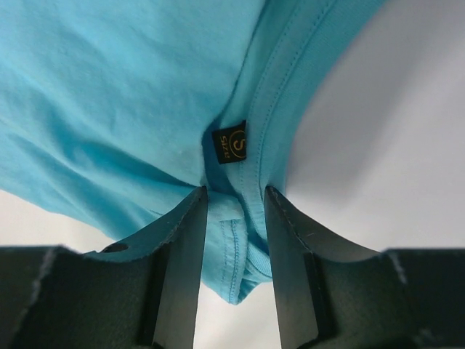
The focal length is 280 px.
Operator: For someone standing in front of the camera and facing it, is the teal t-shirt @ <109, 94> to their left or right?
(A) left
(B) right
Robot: B
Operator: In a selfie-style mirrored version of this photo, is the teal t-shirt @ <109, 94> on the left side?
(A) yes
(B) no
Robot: B
